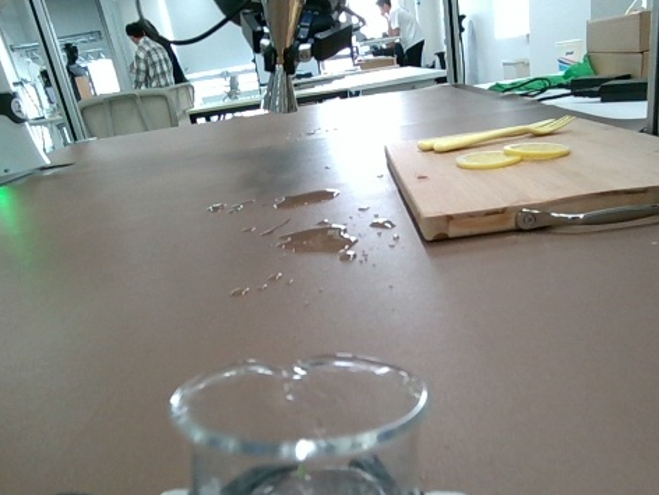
Figure out whether the surface at (430, 246) or the surface at (490, 441) is nearer the camera. Use a full sentence.
The nearer to the camera, of the surface at (490, 441) and the surface at (430, 246), is the surface at (490, 441).

Ranking the surface at (141, 432) and the surface at (654, 81) by distance from the camera, which comes out farther? Use a full sentence.
Of the surface at (141, 432) and the surface at (654, 81), the one farther from the camera is the surface at (654, 81).

From where this photo was taken, how far away is the surface at (446, 306) (mm)? Roughly is fine. Use a full sentence.
The range from the camera to the surface at (446, 306) is 264 millimetres.

